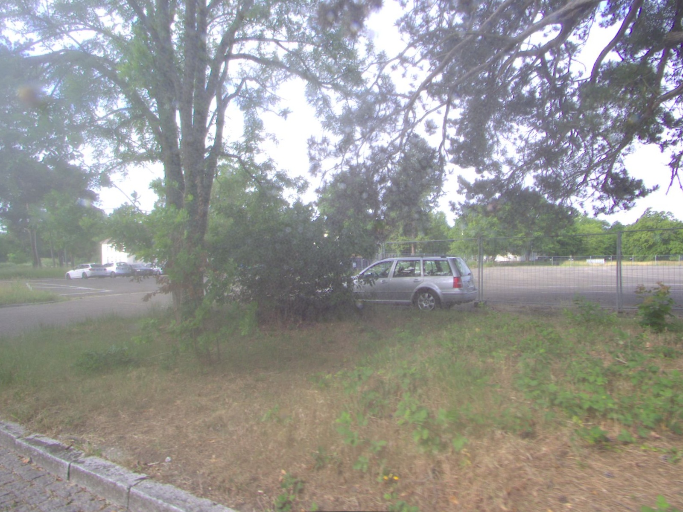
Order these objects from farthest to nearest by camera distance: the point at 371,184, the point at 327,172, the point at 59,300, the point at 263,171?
the point at 59,300, the point at 263,171, the point at 371,184, the point at 327,172

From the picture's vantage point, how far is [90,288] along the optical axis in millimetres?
22731

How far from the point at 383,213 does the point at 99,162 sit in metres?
5.61

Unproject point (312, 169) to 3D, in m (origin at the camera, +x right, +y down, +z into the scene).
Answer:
(-0.51, -1.45, 7.35)

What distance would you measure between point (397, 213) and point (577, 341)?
4799mm

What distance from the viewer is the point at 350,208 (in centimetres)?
835

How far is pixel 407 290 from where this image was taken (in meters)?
10.8

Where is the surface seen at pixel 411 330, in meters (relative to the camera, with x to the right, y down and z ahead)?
(1.22, 1.26, 7.27)

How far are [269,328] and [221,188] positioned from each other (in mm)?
5015

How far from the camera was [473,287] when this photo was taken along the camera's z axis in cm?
1095

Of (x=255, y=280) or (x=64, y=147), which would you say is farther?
(x=255, y=280)

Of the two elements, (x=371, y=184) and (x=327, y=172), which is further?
(x=371, y=184)

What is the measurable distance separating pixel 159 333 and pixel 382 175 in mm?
5500

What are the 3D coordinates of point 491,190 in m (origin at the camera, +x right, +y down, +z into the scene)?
(4.33, -1.83, 12.10)

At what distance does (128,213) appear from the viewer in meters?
4.42

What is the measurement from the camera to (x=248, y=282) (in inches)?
313

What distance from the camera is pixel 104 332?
24.7ft

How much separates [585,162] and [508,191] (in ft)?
6.36

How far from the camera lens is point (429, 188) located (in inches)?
332

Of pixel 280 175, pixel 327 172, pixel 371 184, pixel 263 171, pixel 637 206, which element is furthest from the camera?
pixel 637 206

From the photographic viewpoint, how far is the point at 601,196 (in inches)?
463

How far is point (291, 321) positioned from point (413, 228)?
306 cm

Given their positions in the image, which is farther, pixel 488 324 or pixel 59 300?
pixel 59 300
